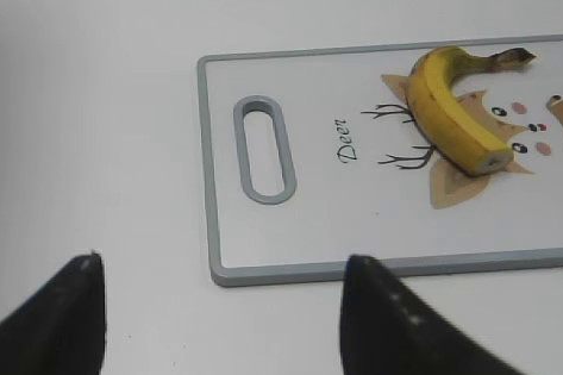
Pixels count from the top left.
Before I do anything, I need to know how wide the handle at [264, 105] is. Give it in inches. Return JSON.
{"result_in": 1.6}

